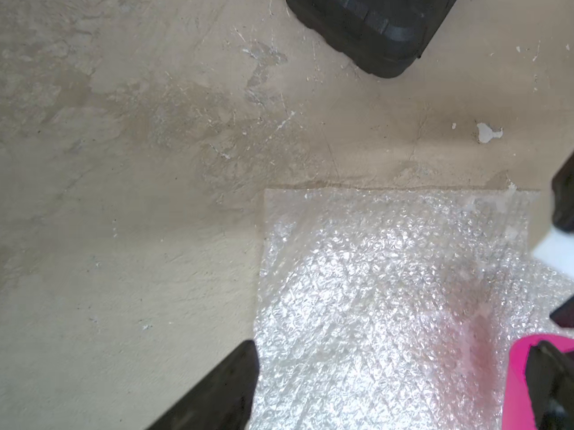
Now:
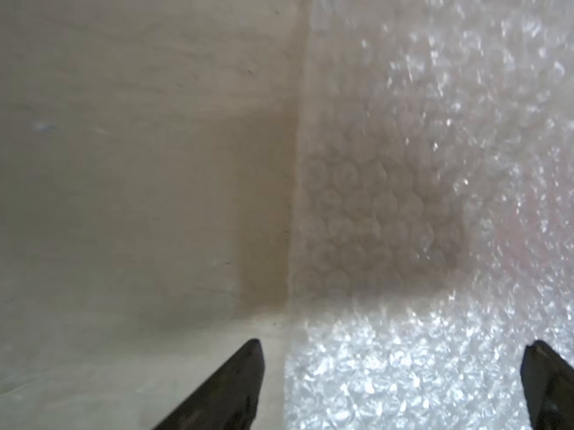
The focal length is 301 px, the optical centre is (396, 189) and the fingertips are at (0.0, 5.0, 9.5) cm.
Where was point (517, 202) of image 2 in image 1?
[367, 336]
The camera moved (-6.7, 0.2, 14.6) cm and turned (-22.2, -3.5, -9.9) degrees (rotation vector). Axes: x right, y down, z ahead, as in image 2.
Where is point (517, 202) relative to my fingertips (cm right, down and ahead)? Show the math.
Same point in image 1: (367, 336)
Lens distortion: small
Without the rotation = (367, 336) rotated by (22.2, 3.5, 9.9) degrees = (375, 205)
Shift in x = 375 - 517 = -142 px
Pixels from centre = 375 - 396 = -21 px
Depth = (focal length * move right - pixels from centre * move ahead) / shift = (301 * (-6.7) - (-21) * 14.6) / (-142) = (-2016.7 - (-306.6)) / (-142) = -1710.1 / (-142) = 12.0 cm
Right of the camera = (x - centre x) * depth / focal length = (517 - 396) * 12.0 / 301 = 4.8 cm
Down from the camera = (y - centre y) * depth / focal length = (202 - 189) * 12.0 / 301 = 0.5 cm
From the fingertips = (right, down, depth) - fingertips = (4.8, 0.5, 12.0) - (0.0, 5.0, 9.5) = (4.8, -4.5, 2.5) cm
Would the fingertips close on that exact spot? no
